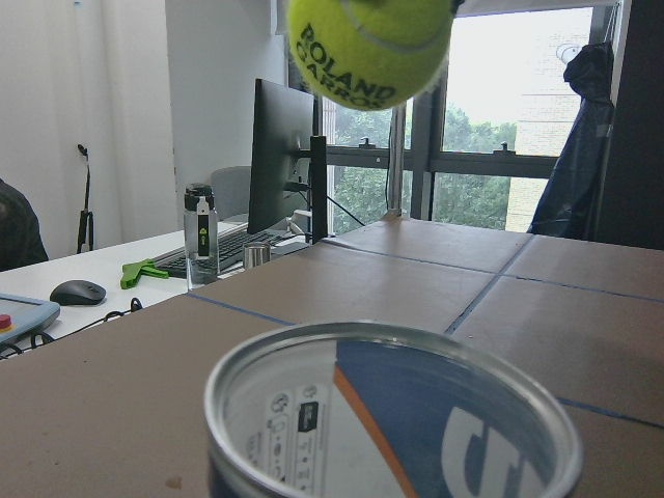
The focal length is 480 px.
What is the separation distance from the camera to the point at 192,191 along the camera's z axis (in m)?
0.99

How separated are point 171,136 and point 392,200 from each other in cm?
132.7

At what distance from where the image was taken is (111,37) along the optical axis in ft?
7.43

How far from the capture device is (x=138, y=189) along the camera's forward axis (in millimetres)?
2419

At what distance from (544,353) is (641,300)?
12.21 inches

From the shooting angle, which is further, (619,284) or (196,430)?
(619,284)

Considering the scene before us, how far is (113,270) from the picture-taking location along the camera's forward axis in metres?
1.19

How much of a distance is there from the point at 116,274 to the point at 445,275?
2.545ft

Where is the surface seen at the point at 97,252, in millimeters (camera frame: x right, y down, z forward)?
(-658, 2, 1348)

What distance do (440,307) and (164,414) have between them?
429 millimetres

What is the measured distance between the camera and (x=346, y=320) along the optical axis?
0.67 m

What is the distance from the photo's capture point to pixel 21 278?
1118mm

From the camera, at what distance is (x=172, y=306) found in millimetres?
705

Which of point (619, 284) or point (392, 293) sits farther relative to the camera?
point (619, 284)

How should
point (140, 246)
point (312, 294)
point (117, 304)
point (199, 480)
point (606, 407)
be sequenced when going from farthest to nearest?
point (140, 246) > point (117, 304) > point (312, 294) > point (606, 407) > point (199, 480)

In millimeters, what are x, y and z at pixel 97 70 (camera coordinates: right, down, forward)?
(-1119, -864, 2288)

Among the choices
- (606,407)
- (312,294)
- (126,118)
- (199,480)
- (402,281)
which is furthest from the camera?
(126,118)

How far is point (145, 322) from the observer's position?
64.9cm

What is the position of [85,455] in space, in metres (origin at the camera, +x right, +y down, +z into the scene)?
(-0.201, 0.166, 0.391)

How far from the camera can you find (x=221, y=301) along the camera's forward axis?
73.4 centimetres

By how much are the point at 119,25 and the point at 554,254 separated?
2160mm

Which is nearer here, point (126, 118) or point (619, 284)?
point (619, 284)

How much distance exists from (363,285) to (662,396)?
44.3 cm
